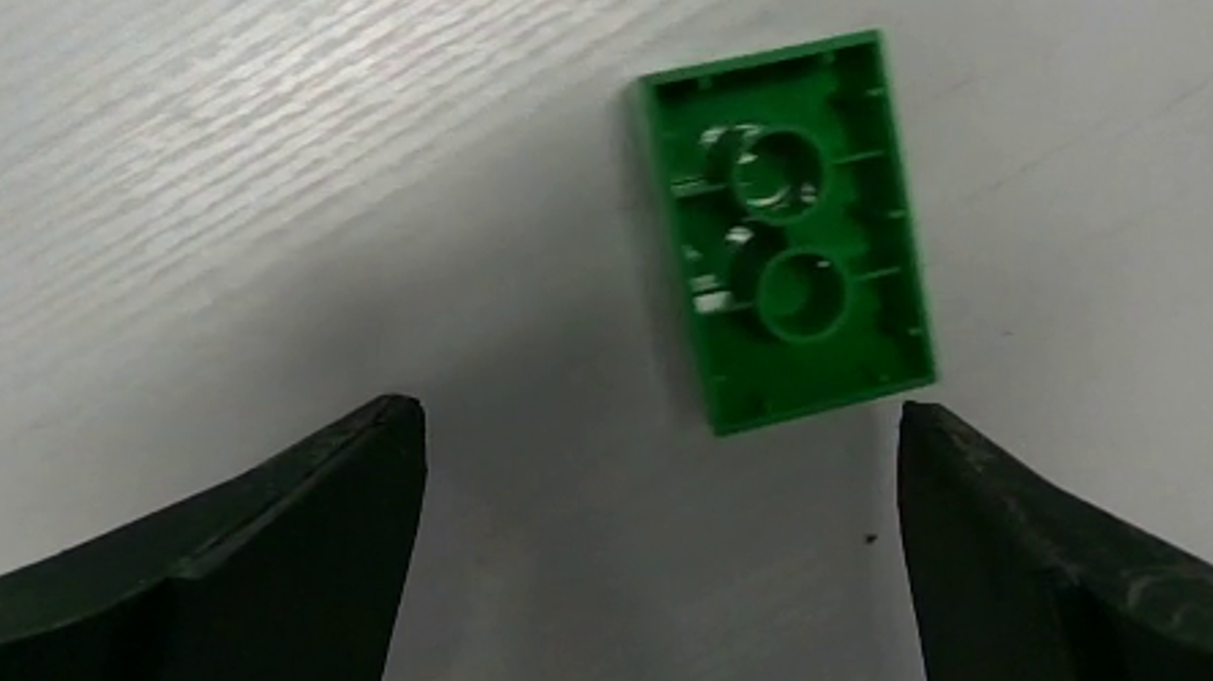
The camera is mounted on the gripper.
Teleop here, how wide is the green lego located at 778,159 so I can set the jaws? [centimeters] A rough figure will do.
I'd say 3 centimeters.
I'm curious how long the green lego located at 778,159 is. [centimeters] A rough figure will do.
I make the green lego located at 778,159 about 5 centimeters.
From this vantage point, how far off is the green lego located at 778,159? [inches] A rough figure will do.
Around 6 inches.
